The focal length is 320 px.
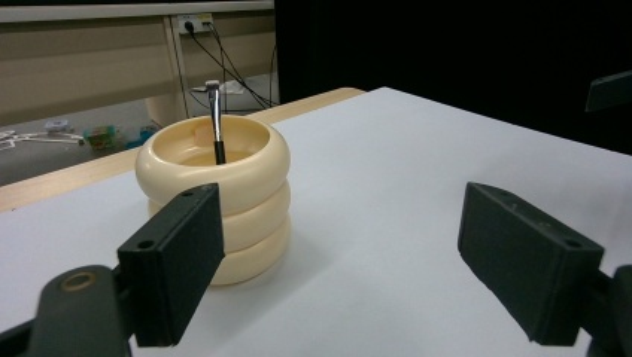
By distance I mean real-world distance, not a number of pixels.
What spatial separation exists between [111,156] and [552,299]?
49.8 cm

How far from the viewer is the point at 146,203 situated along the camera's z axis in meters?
0.32

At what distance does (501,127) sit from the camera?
0.51m

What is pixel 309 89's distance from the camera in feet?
4.98

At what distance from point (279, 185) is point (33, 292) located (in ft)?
0.62

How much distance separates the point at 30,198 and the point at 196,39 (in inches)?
55.03

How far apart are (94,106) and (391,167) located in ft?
4.93

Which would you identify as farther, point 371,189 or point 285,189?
point 371,189

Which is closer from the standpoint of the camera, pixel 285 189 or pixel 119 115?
pixel 285 189

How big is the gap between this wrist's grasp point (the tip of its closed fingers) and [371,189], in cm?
24.5

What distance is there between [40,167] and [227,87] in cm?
115.1

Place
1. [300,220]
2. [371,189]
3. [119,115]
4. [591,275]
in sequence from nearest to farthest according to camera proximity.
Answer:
[591,275]
[300,220]
[371,189]
[119,115]

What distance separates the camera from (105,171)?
0.40 metres

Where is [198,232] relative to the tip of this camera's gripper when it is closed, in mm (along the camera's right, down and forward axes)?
(-39, 6, -33)

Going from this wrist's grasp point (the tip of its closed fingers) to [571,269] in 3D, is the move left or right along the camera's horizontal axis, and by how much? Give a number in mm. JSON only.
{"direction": "right", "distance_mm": 41}

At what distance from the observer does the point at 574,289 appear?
65mm

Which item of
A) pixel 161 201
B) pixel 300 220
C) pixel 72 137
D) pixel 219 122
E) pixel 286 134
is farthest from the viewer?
pixel 72 137

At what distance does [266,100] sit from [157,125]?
2.301 feet

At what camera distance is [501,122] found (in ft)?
1.74

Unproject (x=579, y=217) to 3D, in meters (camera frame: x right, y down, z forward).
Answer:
(0.266, 0.040, 0.324)

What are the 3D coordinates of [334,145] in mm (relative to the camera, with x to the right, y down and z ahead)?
(25, -46, 439)

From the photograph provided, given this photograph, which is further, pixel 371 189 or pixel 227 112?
pixel 227 112

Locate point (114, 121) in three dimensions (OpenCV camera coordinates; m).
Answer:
(-1.292, -0.370, 2.054)

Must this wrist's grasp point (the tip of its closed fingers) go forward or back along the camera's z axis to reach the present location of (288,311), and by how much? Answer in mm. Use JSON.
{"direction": "forward", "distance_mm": 108}

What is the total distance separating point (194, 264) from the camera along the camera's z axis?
7.8 centimetres

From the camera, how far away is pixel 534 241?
7.0 cm

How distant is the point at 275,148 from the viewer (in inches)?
8.56
